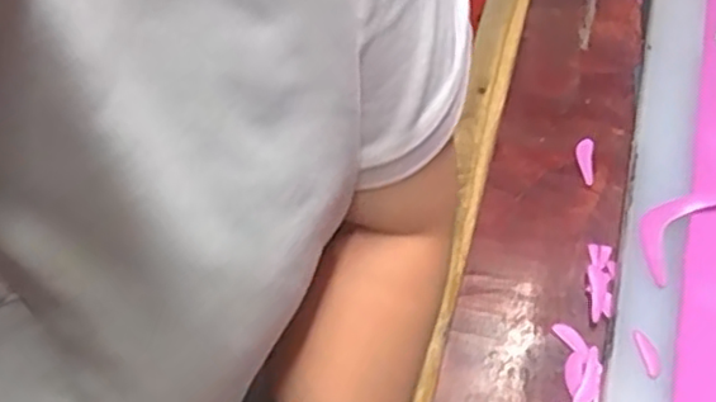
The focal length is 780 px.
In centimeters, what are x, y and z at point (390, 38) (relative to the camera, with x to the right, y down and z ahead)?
(1.1, -5.5, 26.1)

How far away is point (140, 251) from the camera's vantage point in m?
0.229

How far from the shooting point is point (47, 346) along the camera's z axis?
0.806 feet

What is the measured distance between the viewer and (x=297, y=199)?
0.258 m

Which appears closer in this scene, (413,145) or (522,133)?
(413,145)

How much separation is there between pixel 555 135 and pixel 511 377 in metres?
0.181

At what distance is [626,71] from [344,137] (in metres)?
0.379

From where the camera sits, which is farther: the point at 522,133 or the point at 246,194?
the point at 522,133

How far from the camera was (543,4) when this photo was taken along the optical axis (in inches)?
23.80

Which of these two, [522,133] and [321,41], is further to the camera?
[522,133]

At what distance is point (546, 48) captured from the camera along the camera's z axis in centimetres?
59.4

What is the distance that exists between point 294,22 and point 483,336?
0.988 feet

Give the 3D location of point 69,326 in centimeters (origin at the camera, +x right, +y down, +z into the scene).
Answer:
(-8.7, 3.7, 24.1)

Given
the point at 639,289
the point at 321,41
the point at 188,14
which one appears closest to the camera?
the point at 188,14

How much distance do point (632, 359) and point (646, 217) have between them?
0.089 metres

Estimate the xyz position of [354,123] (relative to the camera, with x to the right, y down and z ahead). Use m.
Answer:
(-0.001, -0.026, 0.260)

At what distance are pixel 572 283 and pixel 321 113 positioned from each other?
290 mm

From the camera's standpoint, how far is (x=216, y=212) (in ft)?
0.775

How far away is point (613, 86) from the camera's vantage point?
564 millimetres

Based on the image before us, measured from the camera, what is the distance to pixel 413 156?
0.310m

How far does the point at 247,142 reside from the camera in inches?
9.22

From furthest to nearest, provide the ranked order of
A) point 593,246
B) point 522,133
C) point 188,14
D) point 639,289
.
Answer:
point 522,133
point 593,246
point 639,289
point 188,14
